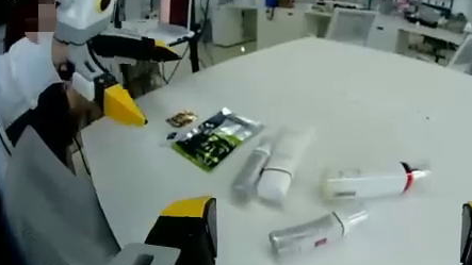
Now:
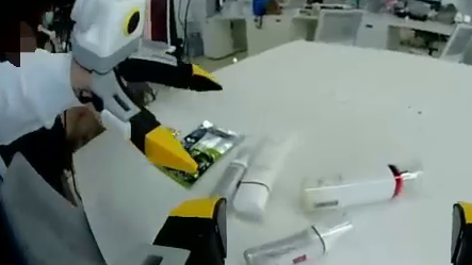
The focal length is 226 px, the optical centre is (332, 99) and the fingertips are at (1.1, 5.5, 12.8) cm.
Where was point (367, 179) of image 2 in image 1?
[382, 174]
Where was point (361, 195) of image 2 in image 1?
[376, 188]
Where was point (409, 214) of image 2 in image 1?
[419, 209]
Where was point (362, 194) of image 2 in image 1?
[377, 187]
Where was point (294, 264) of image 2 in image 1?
[315, 246]
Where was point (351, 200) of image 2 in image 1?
[366, 192]
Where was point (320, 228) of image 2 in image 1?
[340, 214]
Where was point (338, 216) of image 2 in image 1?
[355, 205]
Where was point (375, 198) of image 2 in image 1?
[388, 192]
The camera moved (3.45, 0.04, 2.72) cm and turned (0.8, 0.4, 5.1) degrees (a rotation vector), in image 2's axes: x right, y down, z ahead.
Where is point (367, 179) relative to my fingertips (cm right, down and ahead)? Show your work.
Same point in image 1: (382, 174)
Lens distortion: too large to triangulate
Estimated depth ≈ 27.0 cm
Right of the camera ≈ 4.4 cm
Down from the camera ≈ 10.1 cm
From the fingertips = (right, down, depth) - fingertips = (4.4, 10.1, 27.0) - (1.1, 5.5, 12.8) = (3.3, 4.6, 14.2) cm
If I closed now, would that point be between the fingertips? no
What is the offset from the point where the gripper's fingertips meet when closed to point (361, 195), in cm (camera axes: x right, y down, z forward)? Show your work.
Same point in image 1: (376, 188)
Lens distortion: too large to triangulate
Estimated depth ≈ 26.4 cm
Right of the camera ≈ 3.7 cm
Down from the camera ≈ 12.0 cm
From the fingertips = (right, down, depth) - fingertips = (3.7, 12.0, 26.4) - (1.1, 5.5, 12.8) = (2.6, 6.5, 13.6) cm
If I closed now, would that point be between the fingertips? no
